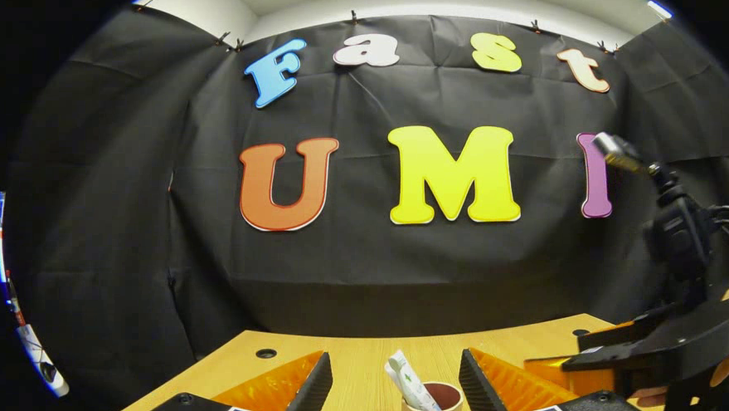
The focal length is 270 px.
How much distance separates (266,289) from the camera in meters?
0.615

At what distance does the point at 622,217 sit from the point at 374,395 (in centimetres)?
90.9

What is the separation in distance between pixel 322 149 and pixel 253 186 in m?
0.214

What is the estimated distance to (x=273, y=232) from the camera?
0.646 metres

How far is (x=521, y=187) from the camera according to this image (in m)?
0.618

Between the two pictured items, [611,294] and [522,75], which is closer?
[611,294]

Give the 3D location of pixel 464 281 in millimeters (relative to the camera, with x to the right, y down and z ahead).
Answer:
(245, 211, 595)

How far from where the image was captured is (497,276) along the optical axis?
58.8 cm

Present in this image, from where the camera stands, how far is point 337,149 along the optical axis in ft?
2.280

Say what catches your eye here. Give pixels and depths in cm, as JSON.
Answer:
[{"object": "thin white toothbrush", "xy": [396, 366], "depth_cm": 21.3}]

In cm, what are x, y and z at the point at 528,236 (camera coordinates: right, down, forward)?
(42.7, 7.8, 59.3)

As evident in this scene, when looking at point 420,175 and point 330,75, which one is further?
point 330,75

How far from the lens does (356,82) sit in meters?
0.731

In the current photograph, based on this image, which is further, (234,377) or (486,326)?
(486,326)

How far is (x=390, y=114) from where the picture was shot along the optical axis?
693 mm

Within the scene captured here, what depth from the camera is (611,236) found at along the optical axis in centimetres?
55.1

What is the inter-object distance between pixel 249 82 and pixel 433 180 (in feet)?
2.400

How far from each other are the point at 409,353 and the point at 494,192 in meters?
0.495
